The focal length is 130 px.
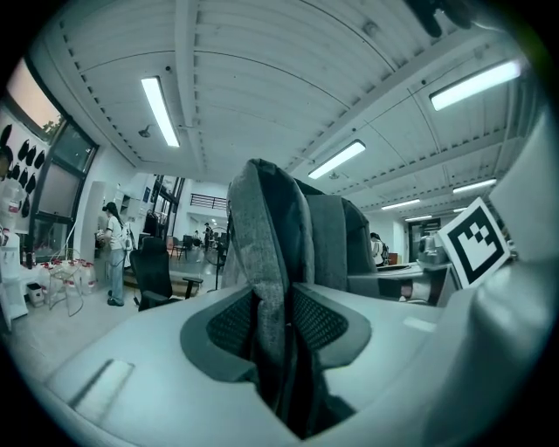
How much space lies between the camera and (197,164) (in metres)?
2.550

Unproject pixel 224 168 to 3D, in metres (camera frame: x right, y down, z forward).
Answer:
(-1.323, -1.311, 3.048)

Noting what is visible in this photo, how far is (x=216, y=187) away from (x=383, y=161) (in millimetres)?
5037

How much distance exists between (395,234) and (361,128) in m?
4.317

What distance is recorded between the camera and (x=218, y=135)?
1.944m

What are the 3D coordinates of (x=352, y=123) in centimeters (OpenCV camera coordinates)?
(96.5, -124.9, 131.6)

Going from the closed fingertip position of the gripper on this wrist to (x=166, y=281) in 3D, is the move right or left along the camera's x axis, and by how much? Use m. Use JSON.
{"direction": "left", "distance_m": 1.197}

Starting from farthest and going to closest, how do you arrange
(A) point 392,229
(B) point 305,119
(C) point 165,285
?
(A) point 392,229, (B) point 305,119, (C) point 165,285

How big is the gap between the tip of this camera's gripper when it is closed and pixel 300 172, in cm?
316.7

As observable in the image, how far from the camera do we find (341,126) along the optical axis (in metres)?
1.430

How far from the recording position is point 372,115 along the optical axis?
4.042 feet

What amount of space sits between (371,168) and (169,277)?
3.917 m

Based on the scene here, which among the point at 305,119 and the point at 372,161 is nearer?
the point at 305,119

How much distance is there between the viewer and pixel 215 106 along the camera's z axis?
1.371 meters

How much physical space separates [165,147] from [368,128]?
3.772 meters

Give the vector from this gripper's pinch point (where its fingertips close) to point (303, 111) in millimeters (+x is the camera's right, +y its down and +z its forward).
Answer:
(346, -1512, 1319)

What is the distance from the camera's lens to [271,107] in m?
1.415

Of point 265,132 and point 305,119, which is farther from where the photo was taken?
point 265,132

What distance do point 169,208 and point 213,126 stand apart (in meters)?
3.972

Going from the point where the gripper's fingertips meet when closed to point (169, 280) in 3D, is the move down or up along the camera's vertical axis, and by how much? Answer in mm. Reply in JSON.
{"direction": "down", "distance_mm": 613}

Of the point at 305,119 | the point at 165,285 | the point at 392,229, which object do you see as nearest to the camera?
the point at 165,285

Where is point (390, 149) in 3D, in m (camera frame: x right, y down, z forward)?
(2.015, -1.265, 1.722)

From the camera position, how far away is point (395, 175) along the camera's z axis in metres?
2.223

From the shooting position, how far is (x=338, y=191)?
3.841 meters

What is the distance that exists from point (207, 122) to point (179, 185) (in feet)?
11.958

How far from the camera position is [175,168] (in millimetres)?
2742
